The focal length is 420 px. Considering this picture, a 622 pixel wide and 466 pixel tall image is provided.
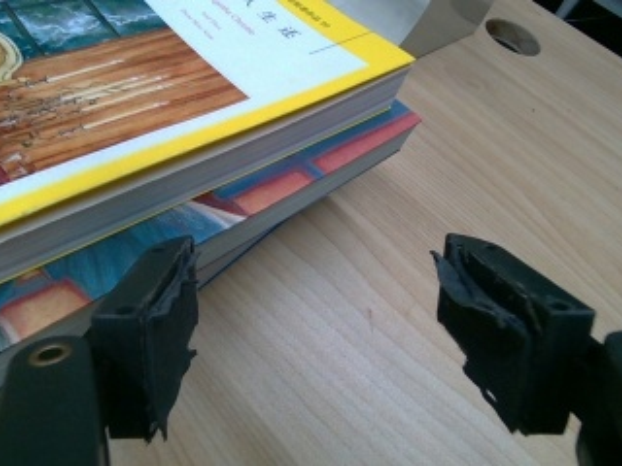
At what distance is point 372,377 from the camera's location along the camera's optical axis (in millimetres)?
167

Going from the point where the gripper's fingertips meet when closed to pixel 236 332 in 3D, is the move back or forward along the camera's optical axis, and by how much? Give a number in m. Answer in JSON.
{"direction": "forward", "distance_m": 0.048}

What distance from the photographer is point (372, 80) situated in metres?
0.15

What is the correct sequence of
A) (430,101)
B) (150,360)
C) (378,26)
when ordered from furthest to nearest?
(378,26) > (430,101) > (150,360)

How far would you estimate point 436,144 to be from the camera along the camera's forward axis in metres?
0.26

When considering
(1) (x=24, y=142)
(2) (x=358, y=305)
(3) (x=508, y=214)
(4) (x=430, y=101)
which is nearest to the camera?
(1) (x=24, y=142)

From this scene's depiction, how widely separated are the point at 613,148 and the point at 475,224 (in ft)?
0.51

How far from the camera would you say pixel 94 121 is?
0.358 feet

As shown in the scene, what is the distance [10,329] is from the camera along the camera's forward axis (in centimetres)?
9.2

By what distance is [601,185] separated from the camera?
0.28 meters

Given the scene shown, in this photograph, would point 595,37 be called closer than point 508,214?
No

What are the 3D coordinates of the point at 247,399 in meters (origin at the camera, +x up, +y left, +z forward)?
(-0.059, 0.023, 0.149)

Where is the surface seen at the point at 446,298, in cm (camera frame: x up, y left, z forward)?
(-1.4, -2.8, 9.2)

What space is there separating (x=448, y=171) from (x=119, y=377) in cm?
21.7

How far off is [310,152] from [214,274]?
0.06 meters

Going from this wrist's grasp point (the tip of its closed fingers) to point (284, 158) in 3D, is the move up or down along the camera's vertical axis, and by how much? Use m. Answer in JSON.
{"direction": "up", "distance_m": 0.032}

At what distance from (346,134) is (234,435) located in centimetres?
11.3

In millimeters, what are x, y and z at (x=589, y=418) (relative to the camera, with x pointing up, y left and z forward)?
(-29, -43, 69)

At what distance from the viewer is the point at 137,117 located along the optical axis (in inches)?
4.43

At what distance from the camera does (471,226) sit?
226mm

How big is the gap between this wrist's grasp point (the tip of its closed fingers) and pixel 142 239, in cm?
4.8

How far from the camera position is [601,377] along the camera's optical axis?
6.6 centimetres

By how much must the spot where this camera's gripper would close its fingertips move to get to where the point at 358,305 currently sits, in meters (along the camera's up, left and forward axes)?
(-0.024, -0.019, 0.069)

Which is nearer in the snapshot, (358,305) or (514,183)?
(358,305)

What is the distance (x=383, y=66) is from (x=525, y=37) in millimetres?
286

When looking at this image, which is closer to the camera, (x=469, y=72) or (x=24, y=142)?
(x=24, y=142)

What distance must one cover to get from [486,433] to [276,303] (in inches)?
3.77
